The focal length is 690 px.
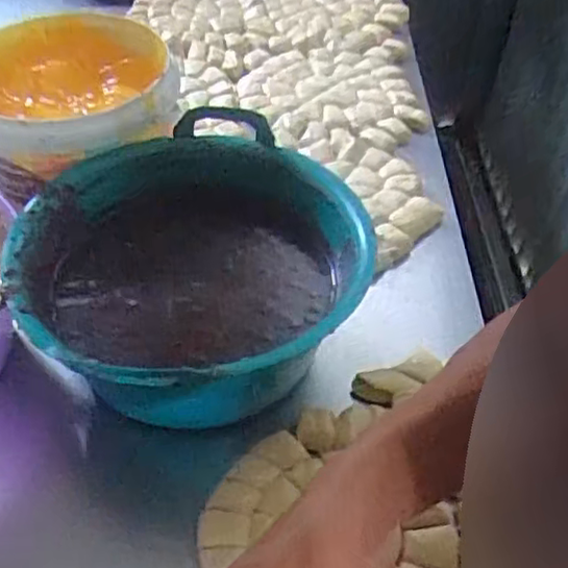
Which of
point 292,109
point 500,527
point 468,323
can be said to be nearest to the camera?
point 500,527

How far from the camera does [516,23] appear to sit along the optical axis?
2.181 meters

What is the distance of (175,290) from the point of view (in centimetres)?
62.0

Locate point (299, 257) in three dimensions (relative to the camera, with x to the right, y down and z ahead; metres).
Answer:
(0.013, -0.022, 0.645)

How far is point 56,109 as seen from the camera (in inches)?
27.51

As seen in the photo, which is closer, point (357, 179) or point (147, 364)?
point (147, 364)

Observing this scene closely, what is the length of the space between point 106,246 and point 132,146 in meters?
0.112

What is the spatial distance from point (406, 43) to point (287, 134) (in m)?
0.302

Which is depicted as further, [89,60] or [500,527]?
[89,60]

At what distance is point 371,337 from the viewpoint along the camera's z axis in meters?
0.746

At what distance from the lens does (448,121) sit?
2.349 metres

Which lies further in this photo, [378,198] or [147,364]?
[378,198]

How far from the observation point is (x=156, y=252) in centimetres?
64.4

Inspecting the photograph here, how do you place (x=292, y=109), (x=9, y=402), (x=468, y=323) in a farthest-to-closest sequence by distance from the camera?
(x=292, y=109) → (x=468, y=323) → (x=9, y=402)

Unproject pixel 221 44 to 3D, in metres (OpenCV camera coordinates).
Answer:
(-0.096, -0.350, 1.068)

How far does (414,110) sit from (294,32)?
25.0cm

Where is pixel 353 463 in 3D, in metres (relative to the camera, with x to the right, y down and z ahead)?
(0.034, 0.090, 0.341)

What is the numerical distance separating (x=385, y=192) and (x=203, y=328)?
333 millimetres

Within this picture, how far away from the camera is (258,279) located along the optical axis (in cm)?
63.8

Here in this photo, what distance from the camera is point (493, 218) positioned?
2065 mm

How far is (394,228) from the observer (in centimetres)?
78.3

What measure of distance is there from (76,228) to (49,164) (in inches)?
3.28
